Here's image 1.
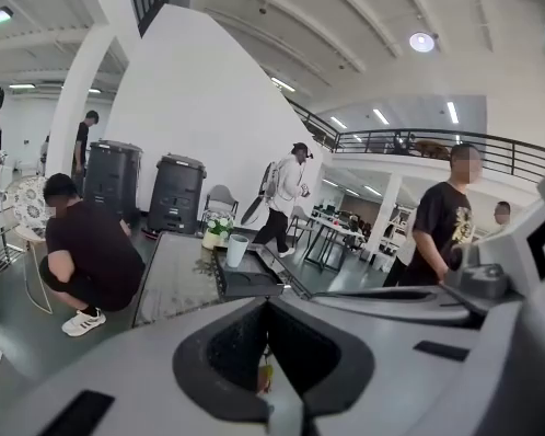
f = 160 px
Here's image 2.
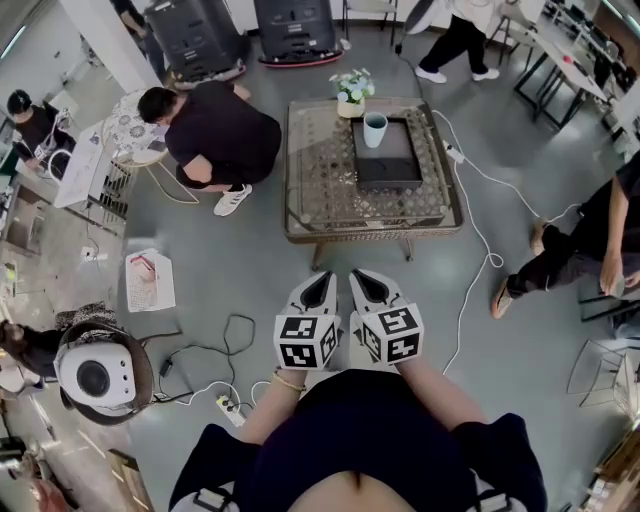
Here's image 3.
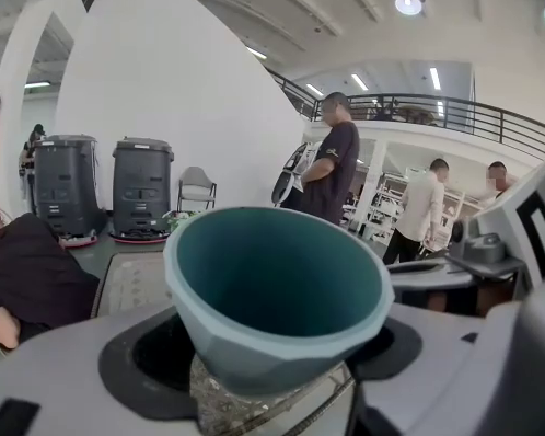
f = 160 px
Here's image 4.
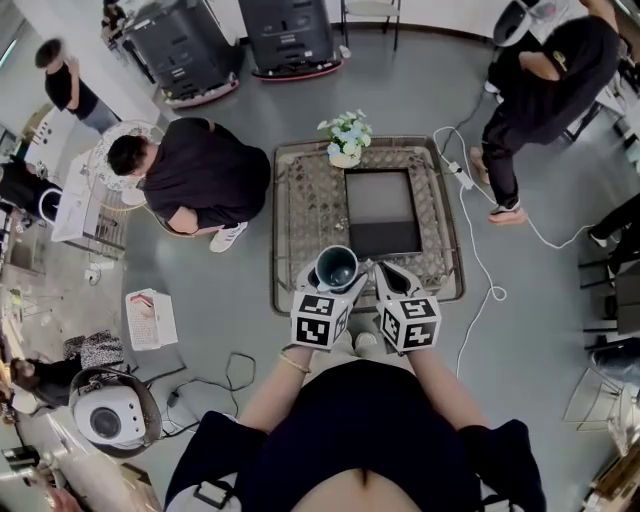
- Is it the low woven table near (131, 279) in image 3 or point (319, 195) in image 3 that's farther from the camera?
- Point (319, 195) in image 3 is the more distant one.
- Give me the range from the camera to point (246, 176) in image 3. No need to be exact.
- Point (246, 176) in image 3 sits about 2.8 m away.
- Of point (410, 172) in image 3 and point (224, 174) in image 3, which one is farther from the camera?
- Point (410, 172) in image 3 is the farther one.
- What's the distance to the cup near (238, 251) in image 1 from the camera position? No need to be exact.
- Estimated at 0.6 m.
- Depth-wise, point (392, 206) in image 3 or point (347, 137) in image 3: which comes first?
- Going with point (347, 137) in image 3.
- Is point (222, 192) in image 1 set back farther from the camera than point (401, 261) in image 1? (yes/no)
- yes
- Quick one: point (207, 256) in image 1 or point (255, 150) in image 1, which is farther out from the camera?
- It's point (255, 150) in image 1.
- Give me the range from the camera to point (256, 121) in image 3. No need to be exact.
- Close to 2.5 m.
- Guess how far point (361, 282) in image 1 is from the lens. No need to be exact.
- Roughly 2.6 m.
